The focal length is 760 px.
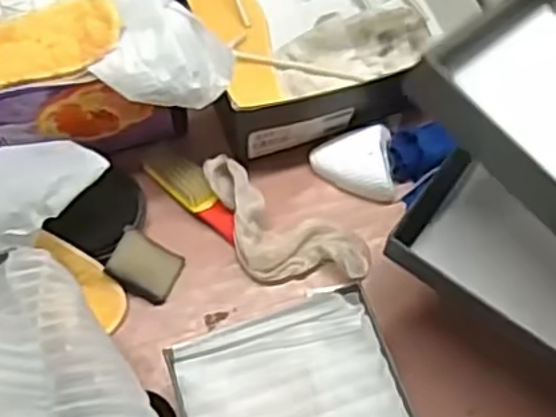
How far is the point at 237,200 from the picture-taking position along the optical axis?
673 millimetres

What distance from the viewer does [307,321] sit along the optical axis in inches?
22.57

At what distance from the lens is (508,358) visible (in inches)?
24.75

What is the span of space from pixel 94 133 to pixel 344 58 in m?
0.257

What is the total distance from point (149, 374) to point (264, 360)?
0.131 metres

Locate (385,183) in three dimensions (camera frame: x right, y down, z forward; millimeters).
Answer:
(99, -23, 694)

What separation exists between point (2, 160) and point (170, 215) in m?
0.157

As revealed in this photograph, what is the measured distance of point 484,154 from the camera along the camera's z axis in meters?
0.452

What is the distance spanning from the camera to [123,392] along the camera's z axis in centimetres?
51.3

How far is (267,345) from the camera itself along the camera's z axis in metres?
0.566

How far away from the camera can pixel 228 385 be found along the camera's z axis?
1.810 feet

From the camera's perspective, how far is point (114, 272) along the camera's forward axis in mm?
660

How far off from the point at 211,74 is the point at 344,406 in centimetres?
28.1

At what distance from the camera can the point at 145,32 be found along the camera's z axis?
23.30 inches

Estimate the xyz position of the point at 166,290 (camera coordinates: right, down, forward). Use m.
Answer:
(-0.095, 0.071, 0.671)

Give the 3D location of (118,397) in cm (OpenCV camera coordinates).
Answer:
(-10.4, 12.4, 50.9)
